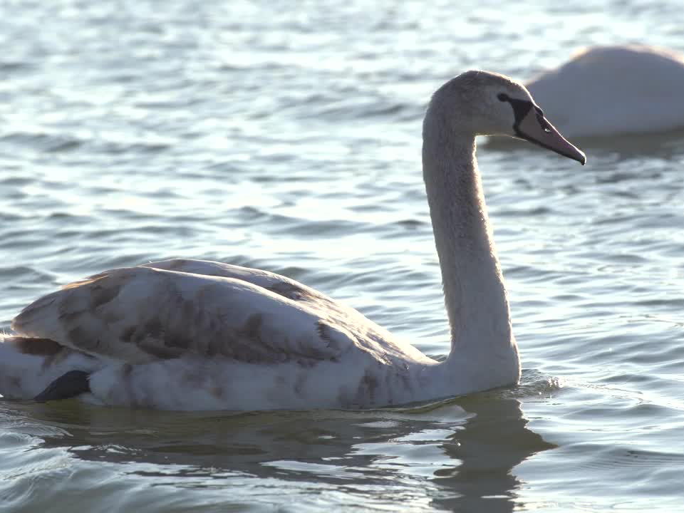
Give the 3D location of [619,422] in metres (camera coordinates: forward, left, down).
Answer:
(6.73, -1.23, 0.74)

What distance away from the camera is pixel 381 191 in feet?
39.6

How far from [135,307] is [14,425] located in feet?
2.54

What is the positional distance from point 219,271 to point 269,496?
5.40 feet

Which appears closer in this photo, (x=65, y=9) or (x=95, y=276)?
(x=95, y=276)

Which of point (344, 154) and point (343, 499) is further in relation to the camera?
point (344, 154)

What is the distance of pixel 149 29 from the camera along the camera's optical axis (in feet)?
72.2

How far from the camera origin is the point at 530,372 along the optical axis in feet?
24.9

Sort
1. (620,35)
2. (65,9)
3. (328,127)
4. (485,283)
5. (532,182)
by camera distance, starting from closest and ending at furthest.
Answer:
(485,283)
(532,182)
(328,127)
(620,35)
(65,9)

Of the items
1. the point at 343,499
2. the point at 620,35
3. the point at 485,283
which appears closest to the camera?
the point at 343,499

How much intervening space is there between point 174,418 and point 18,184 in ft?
19.8

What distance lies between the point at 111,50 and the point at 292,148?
709 centimetres

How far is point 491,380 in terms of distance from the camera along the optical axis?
7.04 metres

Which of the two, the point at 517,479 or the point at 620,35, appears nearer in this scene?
the point at 517,479

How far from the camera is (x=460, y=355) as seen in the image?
707 cm

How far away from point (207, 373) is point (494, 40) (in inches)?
506

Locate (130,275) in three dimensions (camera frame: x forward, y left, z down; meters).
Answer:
(7.15, 0.99, 0.09)

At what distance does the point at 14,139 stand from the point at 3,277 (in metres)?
4.92

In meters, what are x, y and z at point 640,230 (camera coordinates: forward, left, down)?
(10.49, -2.06, -0.18)

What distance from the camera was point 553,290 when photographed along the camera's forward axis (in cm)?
920

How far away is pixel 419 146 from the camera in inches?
548

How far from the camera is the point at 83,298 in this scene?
7.20 m

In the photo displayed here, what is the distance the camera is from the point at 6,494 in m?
6.12
